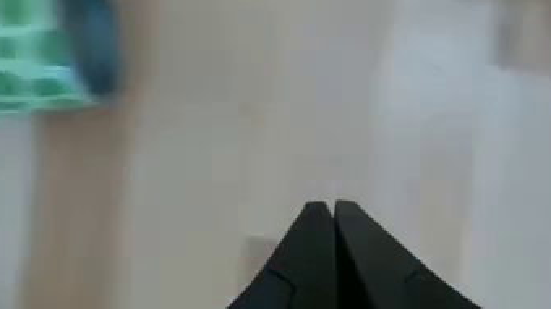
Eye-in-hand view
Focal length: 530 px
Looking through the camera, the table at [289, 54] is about 0.21 m away.
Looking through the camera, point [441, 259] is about 0.21 m away.
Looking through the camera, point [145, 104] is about 0.21 m away.
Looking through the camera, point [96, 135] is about 0.21 m away.
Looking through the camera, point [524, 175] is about 0.21 m away.
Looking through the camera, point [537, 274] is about 0.21 m away.
